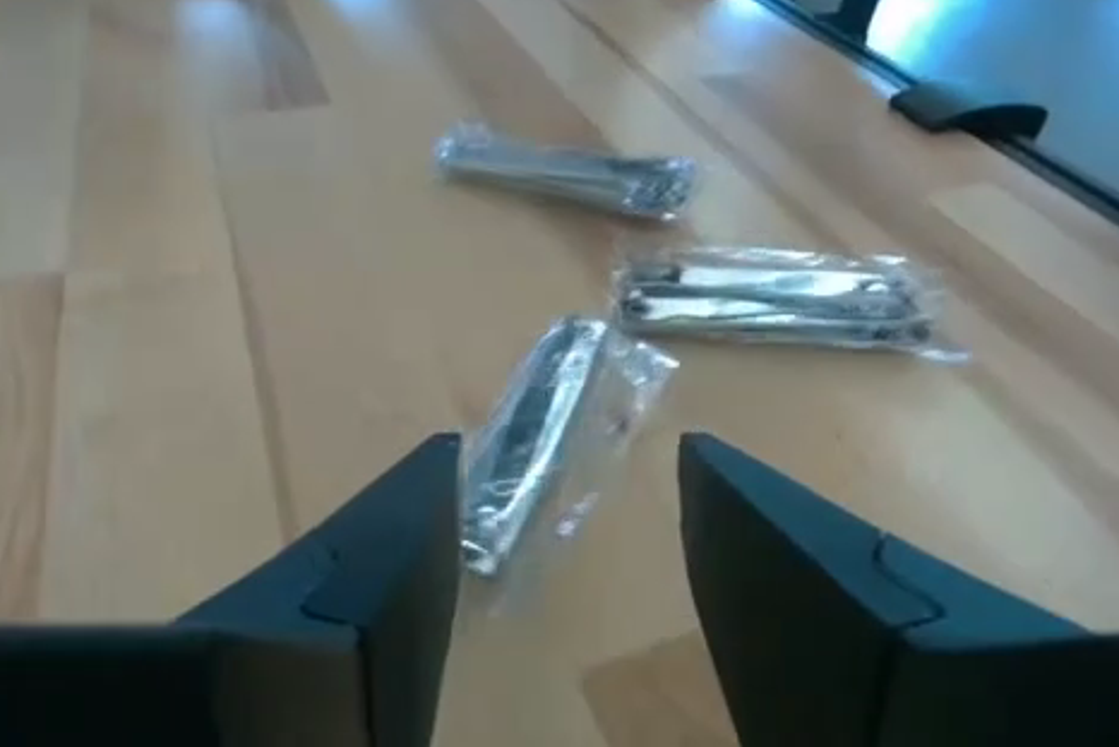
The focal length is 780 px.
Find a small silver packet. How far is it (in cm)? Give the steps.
Location: (627, 186)
Endpoints: (435, 149), (691, 193)
Apparent size = √((691 - 435)² + (193 - 149)²) = 260 px
Physical size ≈ 8.6 cm
Depth = focal length · physical size / apparent size = 780 · 8.6 / 260 = 25.8 cm
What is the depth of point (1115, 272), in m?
0.236
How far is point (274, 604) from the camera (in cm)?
6.0
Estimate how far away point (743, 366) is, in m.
0.197
